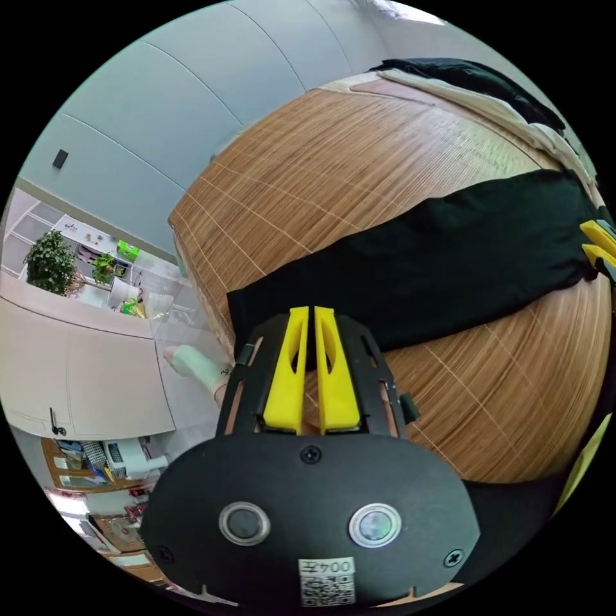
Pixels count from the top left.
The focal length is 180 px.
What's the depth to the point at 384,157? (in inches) 11.4 inches
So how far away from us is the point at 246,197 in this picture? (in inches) 16.0 inches
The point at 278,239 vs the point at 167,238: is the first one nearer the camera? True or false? True
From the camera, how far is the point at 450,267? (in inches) 8.1 inches
